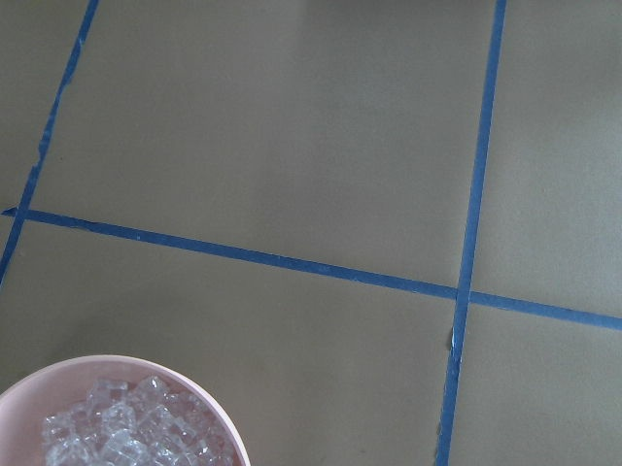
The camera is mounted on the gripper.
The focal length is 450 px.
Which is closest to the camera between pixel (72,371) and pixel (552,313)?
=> Pixel (72,371) is in front.
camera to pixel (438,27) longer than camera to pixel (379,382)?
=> yes
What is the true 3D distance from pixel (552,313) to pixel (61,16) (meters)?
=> About 0.548 meters, straight-line.
